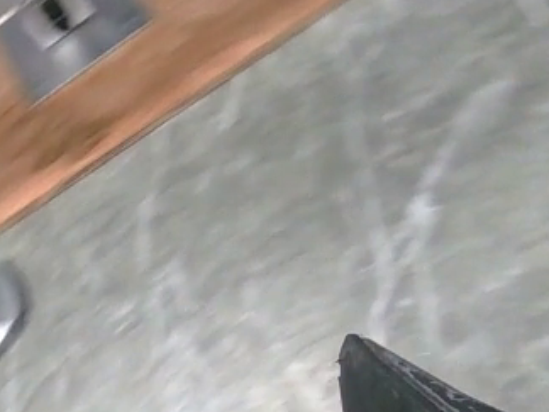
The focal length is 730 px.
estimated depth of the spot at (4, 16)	45 cm.
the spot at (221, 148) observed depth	47 cm.
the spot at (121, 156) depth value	48 cm.
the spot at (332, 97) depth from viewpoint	47 cm.
